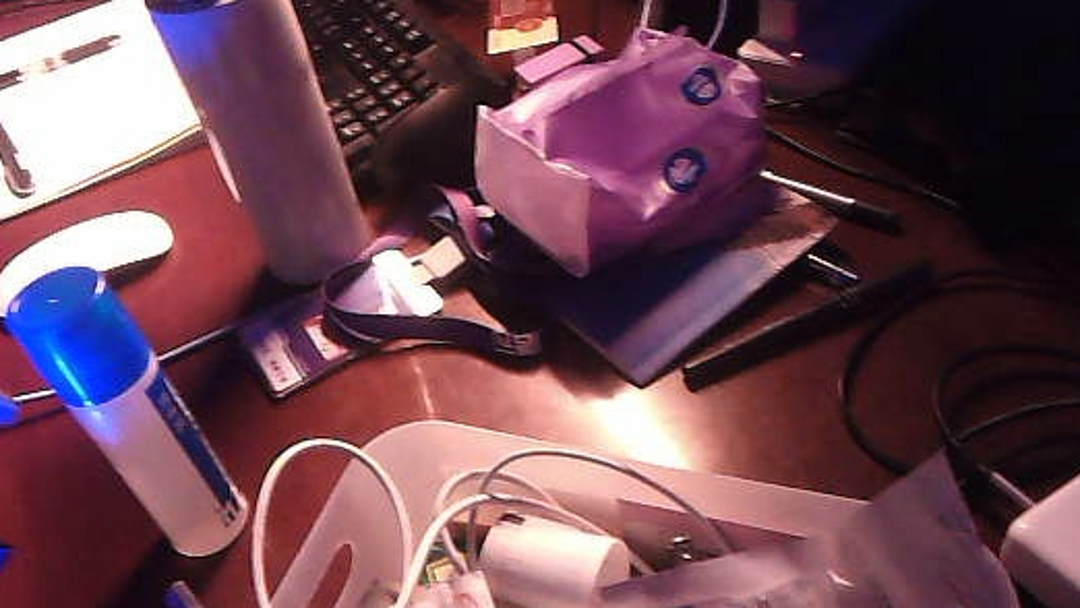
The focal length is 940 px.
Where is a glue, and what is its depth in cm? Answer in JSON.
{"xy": [125, 393], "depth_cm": 36.5}
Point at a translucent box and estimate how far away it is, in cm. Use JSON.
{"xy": [412, 451], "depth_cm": 35.6}
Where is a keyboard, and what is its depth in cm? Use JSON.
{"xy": [363, 29], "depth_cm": 71.0}
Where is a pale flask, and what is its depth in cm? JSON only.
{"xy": [259, 102], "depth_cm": 47.4}
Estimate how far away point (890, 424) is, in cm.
42.1
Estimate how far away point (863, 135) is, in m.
0.56
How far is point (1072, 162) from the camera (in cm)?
48.7
